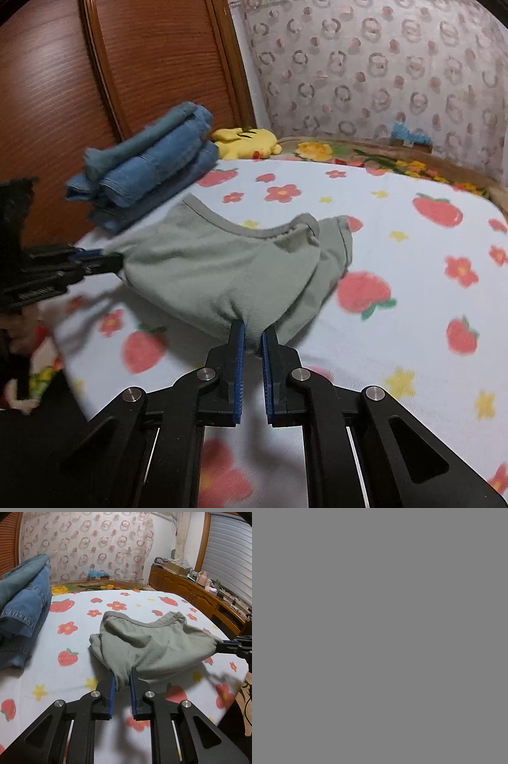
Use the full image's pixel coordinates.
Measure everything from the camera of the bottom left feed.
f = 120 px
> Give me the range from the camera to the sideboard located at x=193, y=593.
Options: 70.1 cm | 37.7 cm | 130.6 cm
130.6 cm
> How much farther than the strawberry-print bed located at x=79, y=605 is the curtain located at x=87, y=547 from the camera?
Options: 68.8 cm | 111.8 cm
111.8 cm
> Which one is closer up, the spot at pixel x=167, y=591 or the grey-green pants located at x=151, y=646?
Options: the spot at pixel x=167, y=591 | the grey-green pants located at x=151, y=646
the grey-green pants located at x=151, y=646
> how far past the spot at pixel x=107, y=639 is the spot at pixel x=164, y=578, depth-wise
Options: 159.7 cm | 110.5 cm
159.7 cm
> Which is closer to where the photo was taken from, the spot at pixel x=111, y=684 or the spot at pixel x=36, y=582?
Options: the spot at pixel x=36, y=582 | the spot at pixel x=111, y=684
the spot at pixel x=111, y=684
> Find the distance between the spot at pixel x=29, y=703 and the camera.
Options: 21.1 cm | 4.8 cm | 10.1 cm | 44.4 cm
10.1 cm
